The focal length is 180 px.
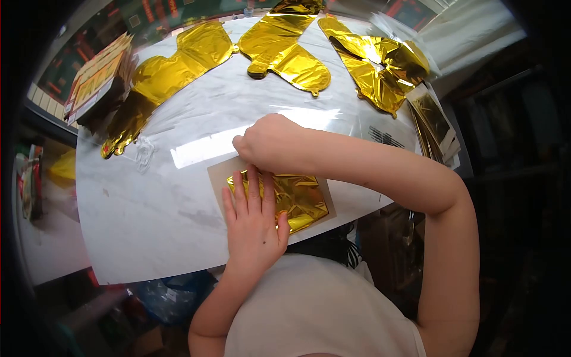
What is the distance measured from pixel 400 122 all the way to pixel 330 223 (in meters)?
0.324

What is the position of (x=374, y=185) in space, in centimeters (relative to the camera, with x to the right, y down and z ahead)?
(9.5, -0.5, 19.6)

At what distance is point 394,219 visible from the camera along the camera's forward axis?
0.724 meters

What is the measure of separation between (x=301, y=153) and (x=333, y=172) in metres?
0.041

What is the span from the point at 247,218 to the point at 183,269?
0.548ft

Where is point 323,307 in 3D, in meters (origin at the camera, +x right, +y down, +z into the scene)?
(0.046, 0.170, 0.223)

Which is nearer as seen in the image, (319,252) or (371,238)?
(319,252)

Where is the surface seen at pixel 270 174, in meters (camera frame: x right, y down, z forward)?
(-0.037, -0.025, 0.312)

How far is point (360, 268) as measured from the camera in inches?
20.36

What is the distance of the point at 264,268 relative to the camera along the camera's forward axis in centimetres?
26.9

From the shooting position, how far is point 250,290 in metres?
0.263

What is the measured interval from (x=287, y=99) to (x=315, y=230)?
26.0 centimetres

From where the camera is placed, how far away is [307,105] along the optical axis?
13.64 inches

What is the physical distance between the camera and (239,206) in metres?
0.289

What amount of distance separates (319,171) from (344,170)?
27 mm

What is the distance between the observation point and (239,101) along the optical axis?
0.317m

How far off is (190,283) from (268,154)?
702 millimetres

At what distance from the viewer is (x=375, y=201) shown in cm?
36.0

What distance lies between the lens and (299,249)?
1.415 ft
